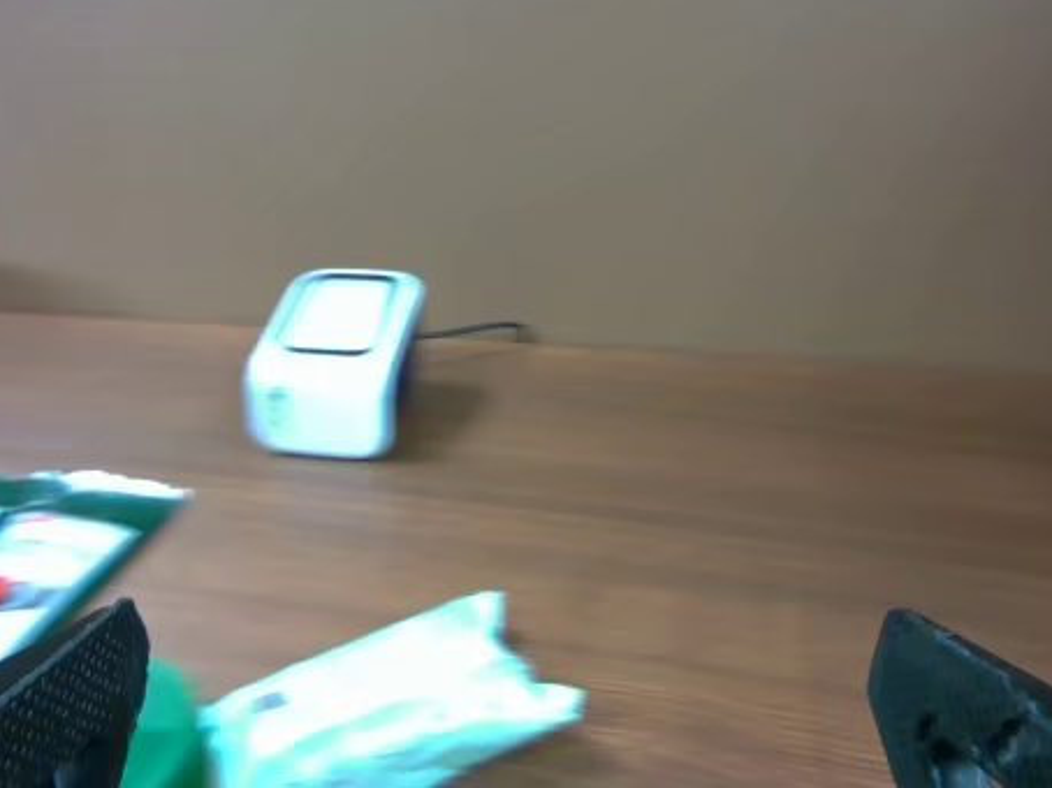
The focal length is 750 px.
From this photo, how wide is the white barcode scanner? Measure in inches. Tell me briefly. 3.9 inches
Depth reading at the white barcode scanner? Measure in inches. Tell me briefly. It's 18.4 inches away.
